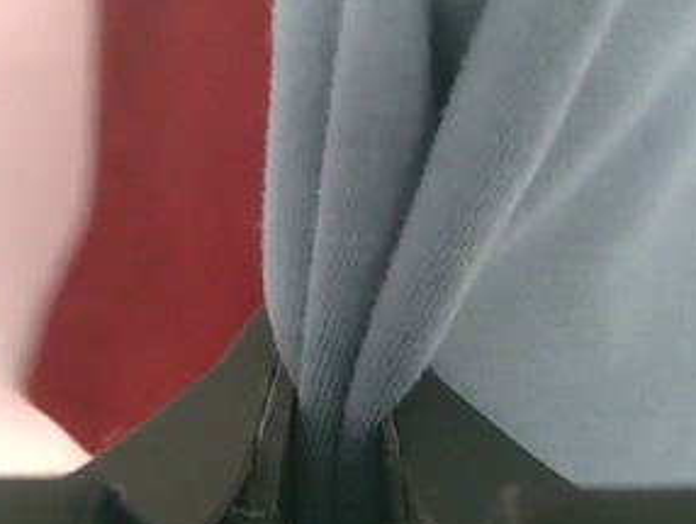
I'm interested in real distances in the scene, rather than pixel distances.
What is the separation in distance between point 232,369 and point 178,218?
0.251 metres

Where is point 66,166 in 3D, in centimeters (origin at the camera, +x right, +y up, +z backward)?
(-10.7, 3.6, -36.3)

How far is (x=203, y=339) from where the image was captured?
1.119ft

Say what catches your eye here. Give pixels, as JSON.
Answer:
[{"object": "blue-grey t-shirt", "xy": [629, 91]}]

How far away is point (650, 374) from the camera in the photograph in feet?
0.529

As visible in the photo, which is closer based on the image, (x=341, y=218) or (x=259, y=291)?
(x=341, y=218)

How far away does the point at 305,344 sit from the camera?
9.6cm

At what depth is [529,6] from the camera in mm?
101

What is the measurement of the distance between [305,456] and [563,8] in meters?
0.054

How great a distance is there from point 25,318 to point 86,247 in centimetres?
3.5

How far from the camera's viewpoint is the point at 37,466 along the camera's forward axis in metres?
0.382

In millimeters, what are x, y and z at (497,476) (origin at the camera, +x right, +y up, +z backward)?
(12, -17, -79)

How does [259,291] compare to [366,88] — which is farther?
[259,291]

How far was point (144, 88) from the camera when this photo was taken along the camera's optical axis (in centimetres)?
36.2

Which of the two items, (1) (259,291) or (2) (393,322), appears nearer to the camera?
(2) (393,322)

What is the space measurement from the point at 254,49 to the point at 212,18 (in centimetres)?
2.2

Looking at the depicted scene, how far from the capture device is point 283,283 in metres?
0.099

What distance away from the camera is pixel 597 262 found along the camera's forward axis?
0.154 meters
